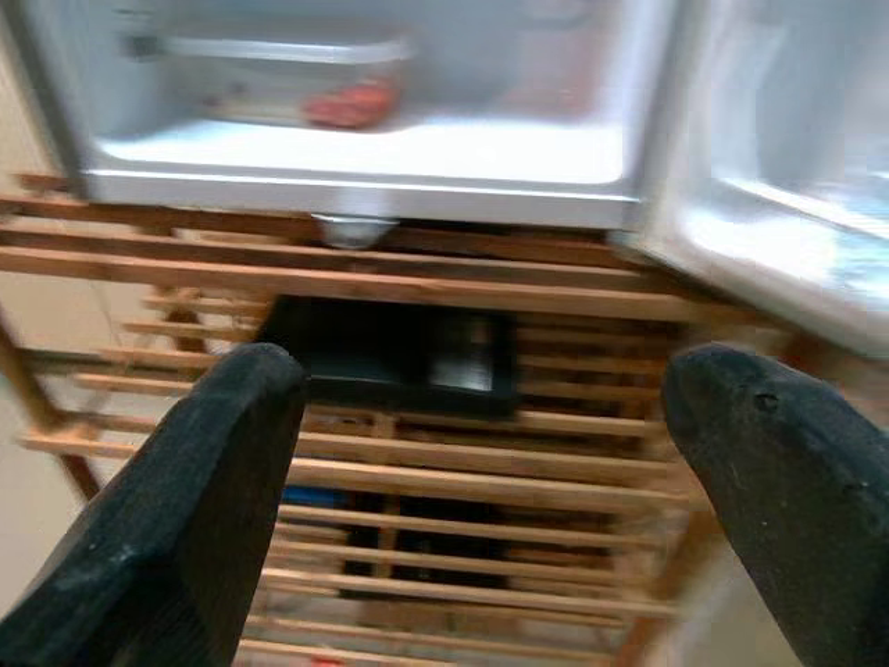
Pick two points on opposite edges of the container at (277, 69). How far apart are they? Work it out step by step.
Real size: about 18.2 cm
Opposite edges: (176, 62), (404, 78)
Size in pixels = sqrt((404 - 176)^2 + (78 - 62)^2) = 229 px
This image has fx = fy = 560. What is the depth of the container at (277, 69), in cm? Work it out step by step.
Depth = focal length * real size / size in pixels = 560 * 18.2 / 229 = 44.5 cm
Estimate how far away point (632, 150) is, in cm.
36.8
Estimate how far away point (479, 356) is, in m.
0.508
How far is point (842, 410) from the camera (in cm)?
6.9
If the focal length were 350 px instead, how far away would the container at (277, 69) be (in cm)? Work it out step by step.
Depth = focal length * real size / size in pixels = 350 * 18.2 / 229 = 27.8 cm
